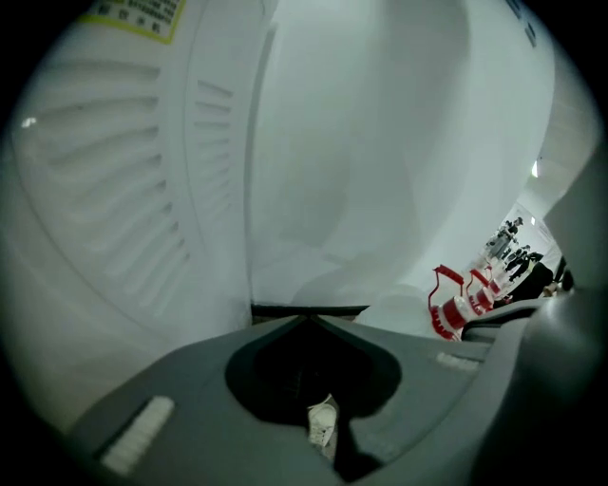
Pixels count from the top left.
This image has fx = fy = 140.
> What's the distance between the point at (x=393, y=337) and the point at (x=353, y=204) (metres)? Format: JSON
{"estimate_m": 0.229}
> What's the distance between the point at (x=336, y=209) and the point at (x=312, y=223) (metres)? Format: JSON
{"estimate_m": 0.054}
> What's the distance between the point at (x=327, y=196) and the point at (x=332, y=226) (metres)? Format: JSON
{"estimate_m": 0.067}
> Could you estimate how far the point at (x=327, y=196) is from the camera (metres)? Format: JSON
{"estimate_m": 0.236}
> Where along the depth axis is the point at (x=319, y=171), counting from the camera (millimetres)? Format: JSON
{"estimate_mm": 207}
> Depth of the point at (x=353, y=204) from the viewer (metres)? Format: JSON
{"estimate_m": 0.251}
